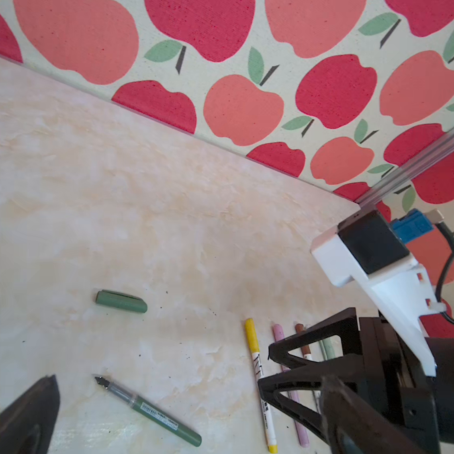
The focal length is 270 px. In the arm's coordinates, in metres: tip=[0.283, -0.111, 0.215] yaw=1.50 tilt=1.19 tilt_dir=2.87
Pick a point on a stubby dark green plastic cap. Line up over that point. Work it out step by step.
Stubby dark green plastic cap: at (115, 299)
Going straight down, the gripper lands at: (80, 438)
Error right in the image ≈ 0.007 m
Error up in the image ≈ 0.118 m
Image right, in the arm's axes = (cos(yaw), sin(yaw)) = (cos(1.50), sin(1.50)) = (0.071, 0.997)
Image up, in the arm's axes = (-sin(yaw), cos(yaw)) = (-0.997, 0.071)
Move = error right × image right + error up × image up = 0.007 × (0.071, 0.997) + 0.118 × (-0.997, 0.071) = (-0.117, 0.015) m
Goal = tip + move = (0.283, -0.111) + (-0.117, 0.015) = (0.166, -0.096) m
Distance to move = √((-0.117)² + 0.015²) = 0.118 m
Lined up before moving (within 0.02 m)? 0.118 ≥ 0.02, so no
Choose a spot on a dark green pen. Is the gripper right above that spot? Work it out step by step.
Dark green pen: at (125, 395)
Going straight down, the gripper lands at: (80, 438)
Error right in the image ≈ 0.033 m
Error up in the image ≈ 0.032 m
Image right, in the arm's axes = (cos(yaw), sin(yaw)) = (cos(1.50), sin(1.50)) = (0.071, 0.997)
Image up, in the arm's axes = (-sin(yaw), cos(yaw)) = (-0.997, 0.071)
Move = error right × image right + error up × image up = 0.033 × (0.071, 0.997) + 0.032 × (-0.997, 0.071) = (-0.030, 0.035) m
Goal = tip + move = (0.283, -0.111) + (-0.030, 0.035) = (0.253, -0.076) m
Distance to move = √((-0.030)² + 0.035²) = 0.046 m
Lined up (within 0.02 m)? 0.046 ≥ 0.02, so no
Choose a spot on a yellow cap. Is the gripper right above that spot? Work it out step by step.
Yellow cap: at (248, 323)
Going straight down, the gripper lands at: (80, 438)
Error right in the image ≈ 0.195 m
Error up in the image ≈ 0.126 m
Image right, in the arm's axes = (cos(yaw), sin(yaw)) = (cos(1.50), sin(1.50)) = (0.071, 0.997)
Image up, in the arm's axes = (-sin(yaw), cos(yaw)) = (-0.997, 0.071)
Move = error right × image right + error up × image up = 0.195 × (0.071, 0.997) + 0.126 × (-0.997, 0.071) = (-0.112, 0.203) m
Goal = tip + move = (0.283, -0.111) + (-0.112, 0.203) = (0.171, 0.092) m
Distance to move = √((-0.112)² + 0.203²) = 0.232 m
Lined up (within 0.02 m)? 0.232 ≥ 0.02, so no
